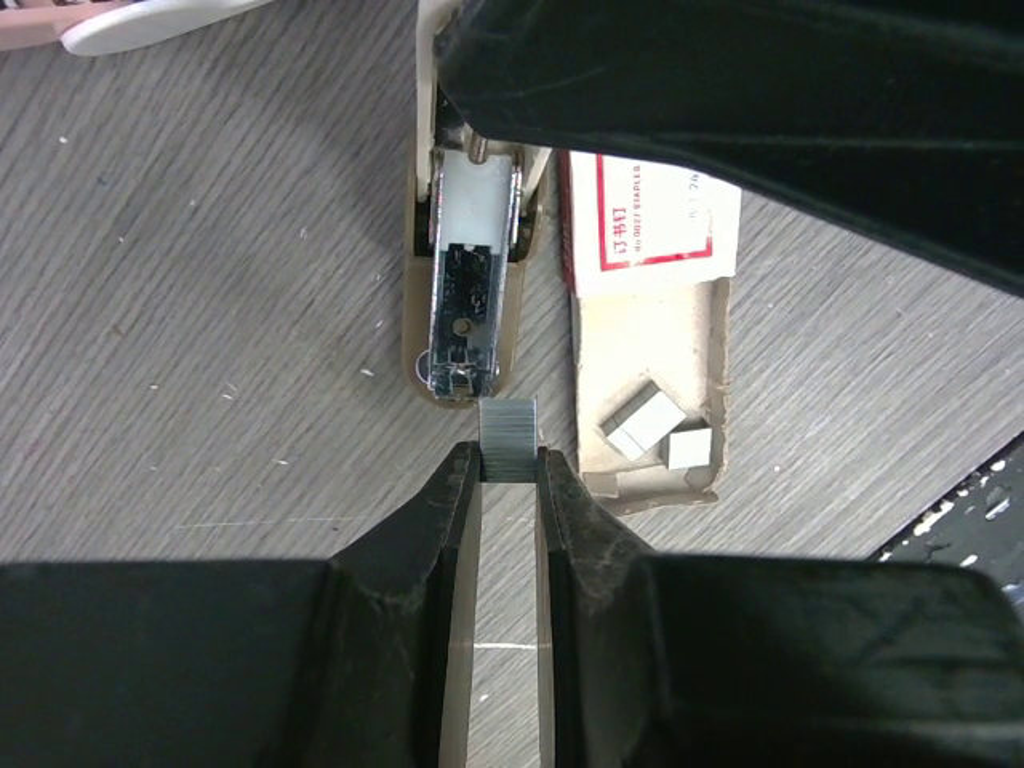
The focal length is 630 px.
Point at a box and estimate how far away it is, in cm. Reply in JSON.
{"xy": [652, 231], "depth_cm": 14.1}
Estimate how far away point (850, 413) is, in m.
0.186
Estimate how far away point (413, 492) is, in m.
0.175
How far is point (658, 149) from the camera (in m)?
0.067
